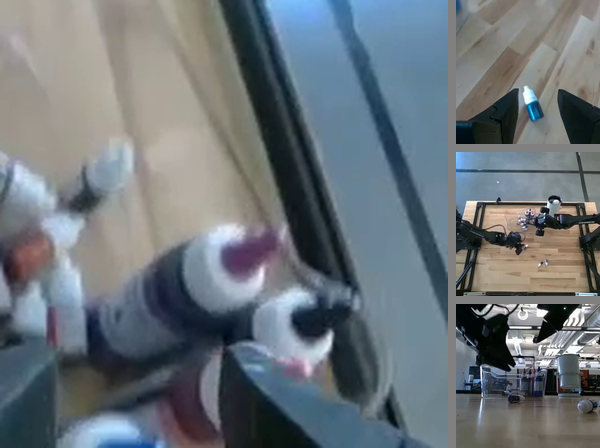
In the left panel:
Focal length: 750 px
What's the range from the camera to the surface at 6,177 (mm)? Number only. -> 334
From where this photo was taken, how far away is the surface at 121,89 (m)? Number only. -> 0.412
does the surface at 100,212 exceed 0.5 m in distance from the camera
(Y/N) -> N
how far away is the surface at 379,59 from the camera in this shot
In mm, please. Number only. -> 2116
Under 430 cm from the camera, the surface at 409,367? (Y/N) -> Y
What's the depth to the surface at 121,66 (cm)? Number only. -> 41.9
